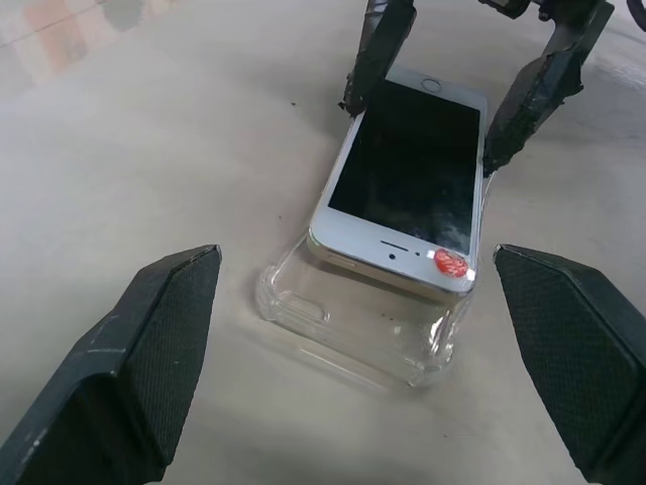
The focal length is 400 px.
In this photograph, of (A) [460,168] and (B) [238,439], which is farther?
(A) [460,168]

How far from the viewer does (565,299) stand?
0.238 feet

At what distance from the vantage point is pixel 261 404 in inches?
3.91

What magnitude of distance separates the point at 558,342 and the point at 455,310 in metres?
0.053

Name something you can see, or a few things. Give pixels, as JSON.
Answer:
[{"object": "clear plastic phone case", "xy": [353, 328]}]

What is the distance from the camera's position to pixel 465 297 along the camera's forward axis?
0.128m

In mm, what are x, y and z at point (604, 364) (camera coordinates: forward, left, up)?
(63, -45, -19)

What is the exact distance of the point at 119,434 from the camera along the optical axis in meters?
0.060

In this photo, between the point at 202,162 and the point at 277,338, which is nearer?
the point at 277,338

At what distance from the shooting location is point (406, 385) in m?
0.109

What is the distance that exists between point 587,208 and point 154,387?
178 mm

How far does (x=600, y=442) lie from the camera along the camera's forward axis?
64 mm

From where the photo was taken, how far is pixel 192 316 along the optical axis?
8.4cm

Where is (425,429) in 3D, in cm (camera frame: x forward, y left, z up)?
(10.1, -2.6, -4.8)

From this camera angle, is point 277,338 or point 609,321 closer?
point 609,321

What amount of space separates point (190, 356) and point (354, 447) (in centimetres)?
4.6

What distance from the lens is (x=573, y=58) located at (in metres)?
0.143

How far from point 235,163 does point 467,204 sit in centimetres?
8.9
